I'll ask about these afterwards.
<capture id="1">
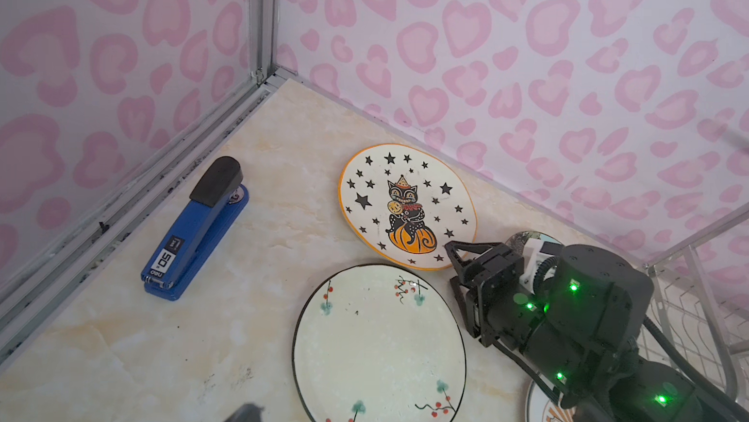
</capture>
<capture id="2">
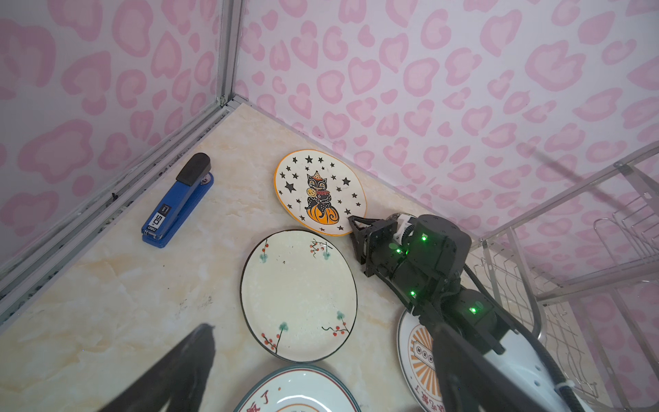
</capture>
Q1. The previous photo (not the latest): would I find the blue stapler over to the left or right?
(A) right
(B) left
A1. B

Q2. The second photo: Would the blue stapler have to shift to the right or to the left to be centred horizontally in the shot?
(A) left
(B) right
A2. B

